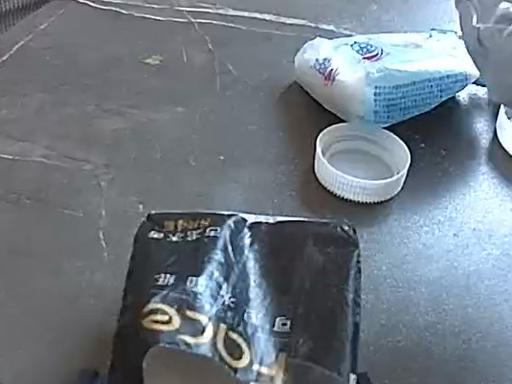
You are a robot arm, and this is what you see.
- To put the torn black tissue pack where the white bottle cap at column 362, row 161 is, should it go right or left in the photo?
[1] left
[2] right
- 2
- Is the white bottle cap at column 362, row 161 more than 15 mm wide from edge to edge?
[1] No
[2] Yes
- 2
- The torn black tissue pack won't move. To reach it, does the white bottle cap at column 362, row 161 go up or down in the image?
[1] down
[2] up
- 1
